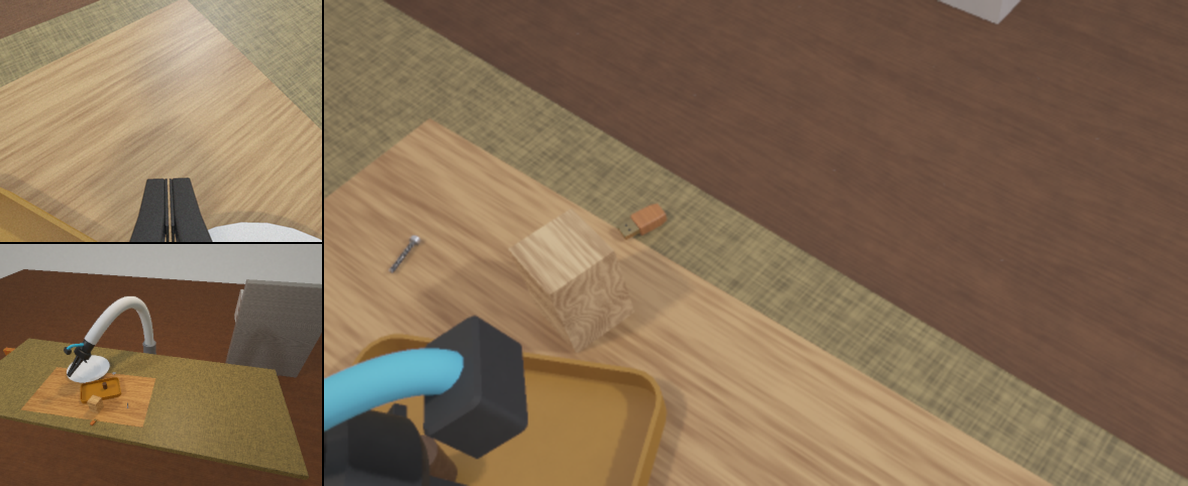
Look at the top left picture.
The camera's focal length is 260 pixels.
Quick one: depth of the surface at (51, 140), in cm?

23.6

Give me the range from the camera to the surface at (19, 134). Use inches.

9.3

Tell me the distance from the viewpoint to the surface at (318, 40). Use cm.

32.4

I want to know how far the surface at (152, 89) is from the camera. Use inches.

10.6

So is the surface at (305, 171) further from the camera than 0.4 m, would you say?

No.

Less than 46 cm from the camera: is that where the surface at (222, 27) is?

Yes.

